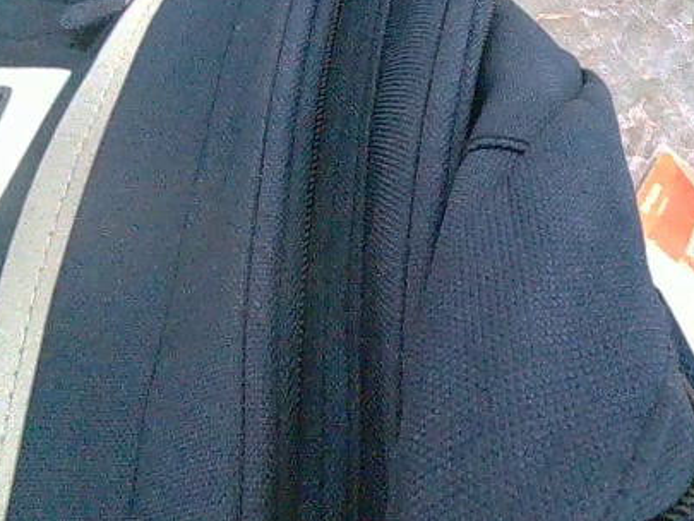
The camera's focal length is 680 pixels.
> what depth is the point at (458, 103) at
~0.103 m
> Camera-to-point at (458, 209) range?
~0.084 m
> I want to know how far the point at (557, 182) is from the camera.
~0.083 m
